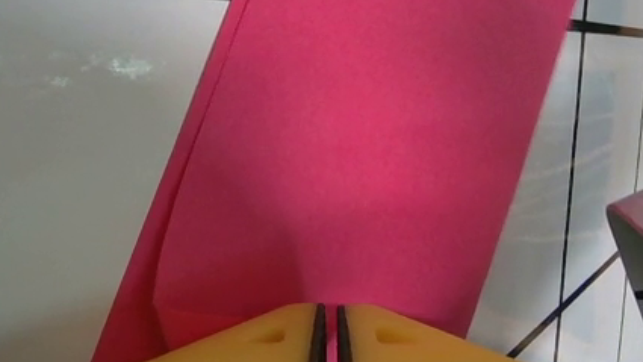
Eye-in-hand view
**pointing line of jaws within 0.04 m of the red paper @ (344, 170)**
Yes.

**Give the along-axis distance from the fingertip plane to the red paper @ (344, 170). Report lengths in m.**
0.021

